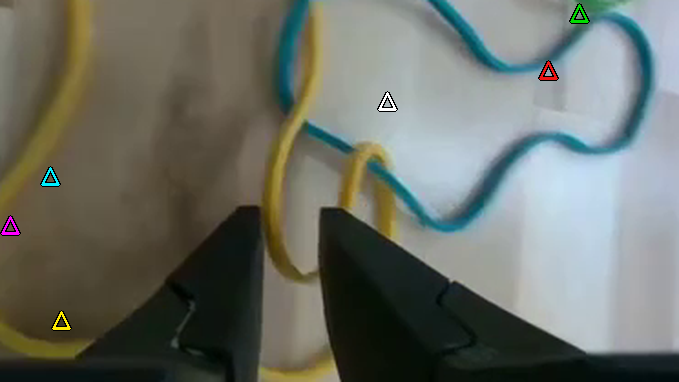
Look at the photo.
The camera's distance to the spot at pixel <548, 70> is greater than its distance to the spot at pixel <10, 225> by 3.3 inches.
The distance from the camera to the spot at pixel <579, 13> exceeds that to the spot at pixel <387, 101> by 1.7 inches.
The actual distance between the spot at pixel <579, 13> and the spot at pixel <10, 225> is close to 6.3 inches.
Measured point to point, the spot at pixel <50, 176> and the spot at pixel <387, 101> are 2.9 inches apart.
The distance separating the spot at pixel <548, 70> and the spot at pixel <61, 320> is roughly 5.5 inches.
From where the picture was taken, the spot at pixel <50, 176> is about 3.6 inches away.
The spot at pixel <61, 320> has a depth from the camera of 3.7 inches.
